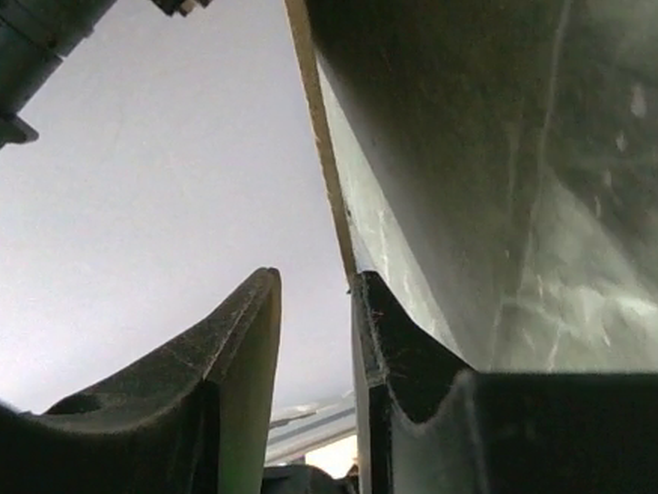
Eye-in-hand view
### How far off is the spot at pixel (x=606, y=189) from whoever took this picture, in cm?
12.1 centimeters

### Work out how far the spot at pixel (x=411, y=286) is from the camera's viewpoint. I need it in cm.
40.6 centimeters

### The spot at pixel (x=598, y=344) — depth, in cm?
15.2 centimeters

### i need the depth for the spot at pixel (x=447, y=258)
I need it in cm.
27.6 centimeters

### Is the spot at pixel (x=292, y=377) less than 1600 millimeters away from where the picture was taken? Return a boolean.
true

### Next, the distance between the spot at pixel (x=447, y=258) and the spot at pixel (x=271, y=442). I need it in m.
0.557 meters

